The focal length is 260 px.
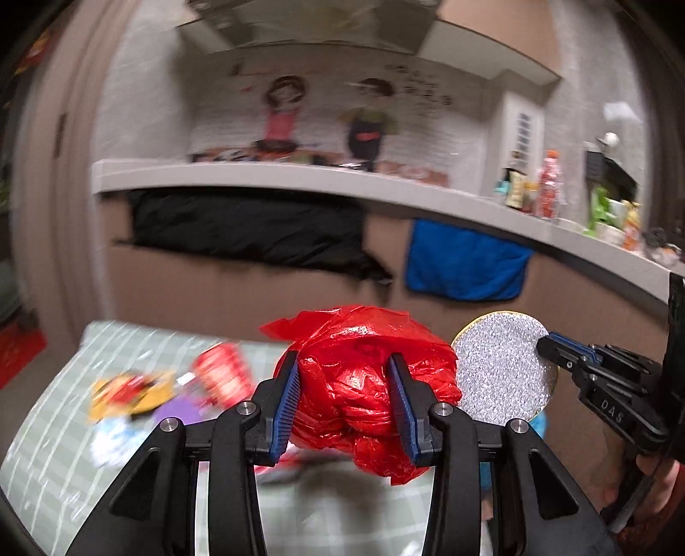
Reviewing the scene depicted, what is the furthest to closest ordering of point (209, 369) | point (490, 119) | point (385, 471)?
point (490, 119)
point (209, 369)
point (385, 471)

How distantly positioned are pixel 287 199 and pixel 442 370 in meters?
0.523

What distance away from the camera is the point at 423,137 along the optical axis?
0.960 metres

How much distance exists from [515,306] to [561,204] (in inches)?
16.36

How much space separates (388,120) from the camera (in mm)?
942

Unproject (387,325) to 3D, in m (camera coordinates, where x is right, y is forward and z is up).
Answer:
(0.019, 0.111, -0.015)

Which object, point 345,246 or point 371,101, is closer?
point 345,246

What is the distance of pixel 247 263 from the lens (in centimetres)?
60.5

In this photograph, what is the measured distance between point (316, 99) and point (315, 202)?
0.725 metres

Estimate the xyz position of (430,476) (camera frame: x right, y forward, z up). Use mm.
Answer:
(106, 249, -229)

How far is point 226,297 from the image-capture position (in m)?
0.640

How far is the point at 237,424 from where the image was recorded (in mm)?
65

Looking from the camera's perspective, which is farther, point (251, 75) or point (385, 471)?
point (251, 75)

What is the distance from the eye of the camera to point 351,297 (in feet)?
2.055

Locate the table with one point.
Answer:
(52, 428)

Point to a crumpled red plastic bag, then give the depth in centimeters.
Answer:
(364,385), 10.0 centimeters

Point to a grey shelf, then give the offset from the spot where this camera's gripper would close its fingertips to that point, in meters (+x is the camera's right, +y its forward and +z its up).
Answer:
(300, 178), offset (-0.090, 0.379, 0.265)

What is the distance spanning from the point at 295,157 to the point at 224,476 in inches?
45.47

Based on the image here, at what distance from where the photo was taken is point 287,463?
9.83 inches

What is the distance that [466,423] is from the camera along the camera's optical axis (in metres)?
0.065
